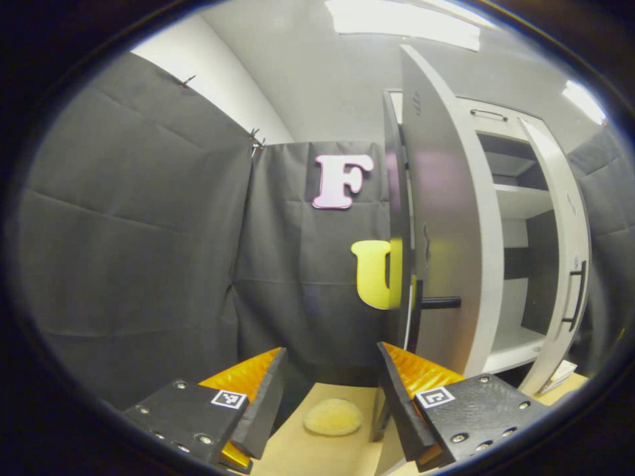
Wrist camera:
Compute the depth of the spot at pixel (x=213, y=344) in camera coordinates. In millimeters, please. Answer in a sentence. From the viewpoint of this photo, the spot at pixel (x=213, y=344) is 784 millimeters away.
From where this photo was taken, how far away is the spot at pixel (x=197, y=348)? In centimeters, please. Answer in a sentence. In this image, the depth of the spot at pixel (x=197, y=348) is roughly 69.0 centimeters.
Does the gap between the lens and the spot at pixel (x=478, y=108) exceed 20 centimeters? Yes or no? yes
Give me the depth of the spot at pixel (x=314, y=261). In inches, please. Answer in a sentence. The spot at pixel (x=314, y=261) lies at roughly 39.9 inches from the camera.
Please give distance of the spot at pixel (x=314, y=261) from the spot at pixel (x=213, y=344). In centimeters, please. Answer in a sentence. The direct distance between the spot at pixel (x=314, y=261) and the spot at pixel (x=213, y=344) works out to 68.2 centimeters.
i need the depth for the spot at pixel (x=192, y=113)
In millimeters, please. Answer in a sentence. Seen from the camera, the spot at pixel (x=192, y=113) lies at a depth of 745 millimeters.
